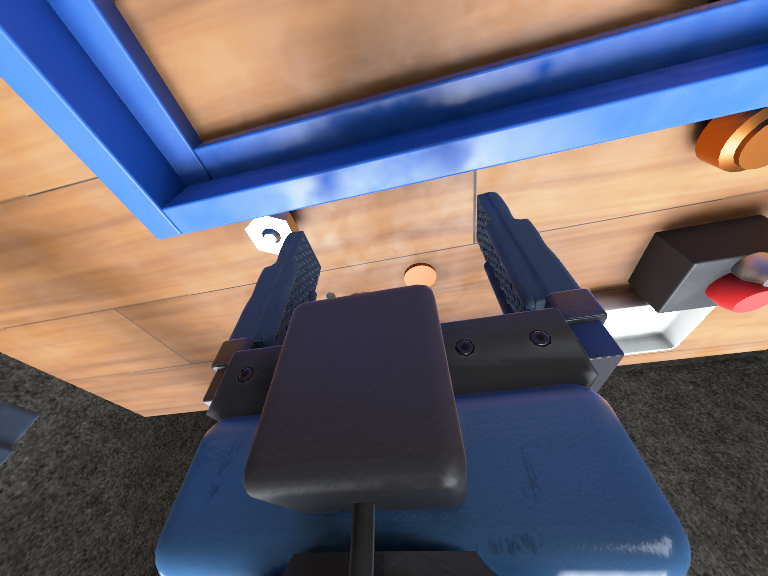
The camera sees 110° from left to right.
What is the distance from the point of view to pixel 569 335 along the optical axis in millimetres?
64

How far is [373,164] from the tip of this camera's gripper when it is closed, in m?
0.049

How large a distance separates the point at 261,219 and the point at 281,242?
0.025m

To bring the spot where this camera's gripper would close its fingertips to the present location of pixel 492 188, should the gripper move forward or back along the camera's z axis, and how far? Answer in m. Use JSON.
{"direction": "forward", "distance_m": 0.082}

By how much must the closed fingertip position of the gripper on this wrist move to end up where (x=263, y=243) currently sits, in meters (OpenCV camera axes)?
(-0.111, -0.009, 0.086)

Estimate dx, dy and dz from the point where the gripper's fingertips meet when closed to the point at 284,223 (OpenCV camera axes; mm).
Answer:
(-88, -23, 72)

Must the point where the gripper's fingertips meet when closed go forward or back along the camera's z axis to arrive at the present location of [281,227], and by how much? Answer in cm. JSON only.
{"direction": "forward", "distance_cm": 7.5}

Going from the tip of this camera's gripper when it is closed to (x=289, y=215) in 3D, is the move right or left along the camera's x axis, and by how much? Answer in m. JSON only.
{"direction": "left", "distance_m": 0.086}

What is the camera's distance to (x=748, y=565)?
135.5cm

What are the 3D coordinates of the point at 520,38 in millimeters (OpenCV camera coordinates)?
(85, -156, 169)

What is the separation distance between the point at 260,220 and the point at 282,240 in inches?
0.94

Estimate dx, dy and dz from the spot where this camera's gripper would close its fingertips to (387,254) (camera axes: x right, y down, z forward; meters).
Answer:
(0.000, -0.005, 0.131)

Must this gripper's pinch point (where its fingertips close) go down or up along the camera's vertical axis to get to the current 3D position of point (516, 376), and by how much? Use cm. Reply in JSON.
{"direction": "down", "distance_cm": 5.0}

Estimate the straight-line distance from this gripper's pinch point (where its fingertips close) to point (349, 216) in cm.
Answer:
11.2

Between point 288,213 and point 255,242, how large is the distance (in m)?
0.040

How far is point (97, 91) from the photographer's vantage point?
0.528ft

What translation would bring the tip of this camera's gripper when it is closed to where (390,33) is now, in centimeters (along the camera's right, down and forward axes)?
(0.0, -12.6, 1.2)

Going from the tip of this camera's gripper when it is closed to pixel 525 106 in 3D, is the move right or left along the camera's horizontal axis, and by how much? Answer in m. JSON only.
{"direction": "right", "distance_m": 0.086}

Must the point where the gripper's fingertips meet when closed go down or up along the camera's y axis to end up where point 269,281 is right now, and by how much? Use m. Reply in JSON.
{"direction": "down", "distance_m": 0.028}

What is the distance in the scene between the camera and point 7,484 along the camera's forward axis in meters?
1.323
